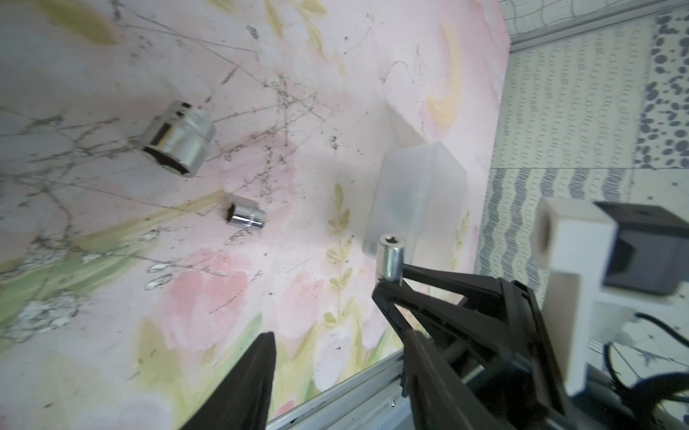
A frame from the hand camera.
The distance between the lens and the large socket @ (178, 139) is 5.2 inches.
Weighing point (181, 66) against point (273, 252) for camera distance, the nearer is point (181, 66).
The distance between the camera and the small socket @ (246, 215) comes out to 7.1 inches.
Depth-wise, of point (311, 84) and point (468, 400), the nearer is point (468, 400).
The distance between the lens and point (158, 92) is 5.8 inches.
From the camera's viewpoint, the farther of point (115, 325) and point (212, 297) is point (212, 297).
